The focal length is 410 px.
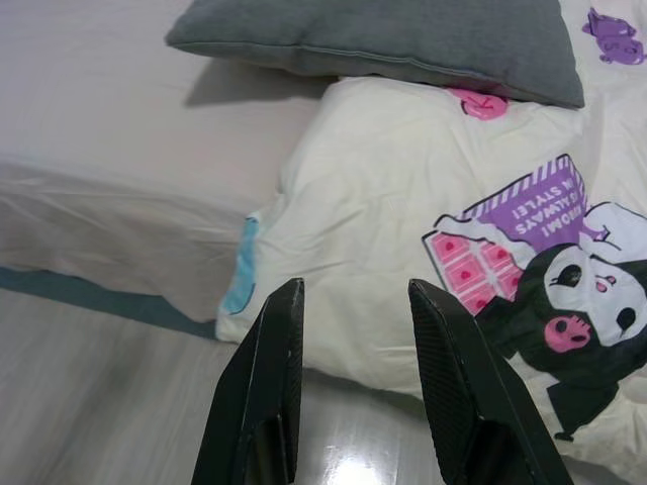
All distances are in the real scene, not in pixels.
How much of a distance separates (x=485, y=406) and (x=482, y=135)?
0.349 m

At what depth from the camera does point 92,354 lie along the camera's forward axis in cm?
78.2

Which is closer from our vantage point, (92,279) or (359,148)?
(359,148)

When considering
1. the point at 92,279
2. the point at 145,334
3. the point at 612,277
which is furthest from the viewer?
the point at 145,334

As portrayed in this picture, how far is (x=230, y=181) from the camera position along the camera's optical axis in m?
0.401

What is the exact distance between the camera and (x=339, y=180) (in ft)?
1.139

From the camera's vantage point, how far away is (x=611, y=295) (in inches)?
12.67

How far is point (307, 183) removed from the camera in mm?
347

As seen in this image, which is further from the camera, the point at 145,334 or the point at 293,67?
the point at 145,334

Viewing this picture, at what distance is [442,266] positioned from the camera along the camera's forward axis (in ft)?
1.076

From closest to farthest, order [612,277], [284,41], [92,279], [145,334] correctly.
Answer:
[612,277], [284,41], [92,279], [145,334]

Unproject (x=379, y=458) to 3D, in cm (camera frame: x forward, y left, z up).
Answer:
(64.5, -8.7, -34.4)

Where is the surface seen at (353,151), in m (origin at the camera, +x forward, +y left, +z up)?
(0.360, -0.026, 0.076)

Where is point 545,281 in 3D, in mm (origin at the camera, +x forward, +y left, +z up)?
(324, -174, -34)

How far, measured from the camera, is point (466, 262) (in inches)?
12.91

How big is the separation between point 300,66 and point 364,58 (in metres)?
0.063

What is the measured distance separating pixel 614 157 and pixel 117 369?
2.678 ft

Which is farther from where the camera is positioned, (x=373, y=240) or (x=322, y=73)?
(x=322, y=73)

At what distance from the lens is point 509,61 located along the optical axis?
1.262 feet

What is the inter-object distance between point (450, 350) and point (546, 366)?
11.80 inches

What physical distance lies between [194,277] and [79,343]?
0.493 meters

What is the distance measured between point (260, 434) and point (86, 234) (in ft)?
1.590

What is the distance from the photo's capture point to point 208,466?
6.4 centimetres
